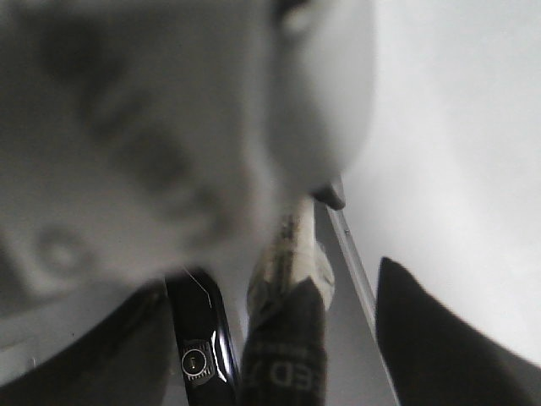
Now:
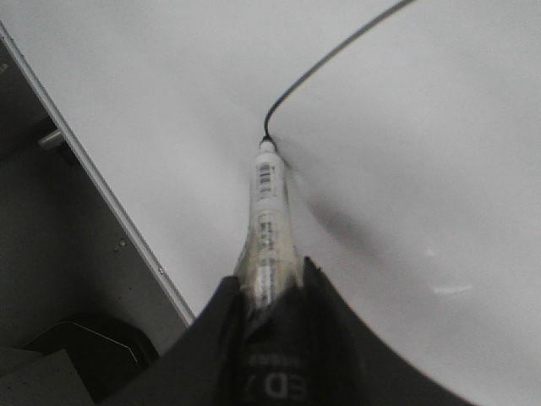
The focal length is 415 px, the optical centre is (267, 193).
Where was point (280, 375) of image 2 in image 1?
on the gripper
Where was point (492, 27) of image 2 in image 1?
out of view
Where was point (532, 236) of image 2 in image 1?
out of view
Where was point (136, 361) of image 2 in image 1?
[210, 309]
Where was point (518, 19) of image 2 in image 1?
out of view
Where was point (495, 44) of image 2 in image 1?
out of view
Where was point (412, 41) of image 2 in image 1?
out of view
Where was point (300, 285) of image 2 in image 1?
on the gripper
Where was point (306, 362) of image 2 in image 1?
on the gripper
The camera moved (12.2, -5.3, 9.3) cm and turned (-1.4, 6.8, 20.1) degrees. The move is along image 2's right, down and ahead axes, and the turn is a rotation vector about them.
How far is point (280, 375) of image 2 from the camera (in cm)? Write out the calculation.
Match in image 1: it moves with the camera, so can't triangulate
Depth ≈ 7.5 cm
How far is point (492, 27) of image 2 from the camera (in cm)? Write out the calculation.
Match in image 1: out of view, so can't triangulate
Depth ≈ 12.0 cm
